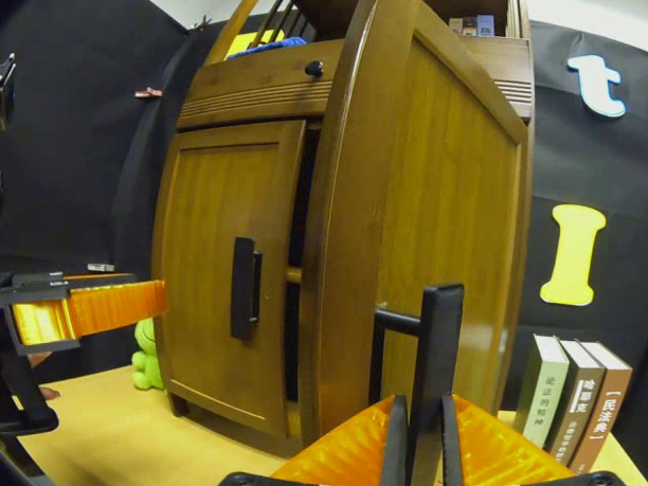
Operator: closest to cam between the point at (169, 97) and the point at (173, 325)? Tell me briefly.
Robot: Closer: the point at (173, 325)
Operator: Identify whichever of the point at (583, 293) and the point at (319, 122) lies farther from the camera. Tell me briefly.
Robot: The point at (583, 293) is the farther one.
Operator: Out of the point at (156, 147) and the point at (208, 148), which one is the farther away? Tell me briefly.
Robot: Farther: the point at (156, 147)
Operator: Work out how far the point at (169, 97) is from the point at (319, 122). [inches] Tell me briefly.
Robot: Estimated: 37.5 inches.
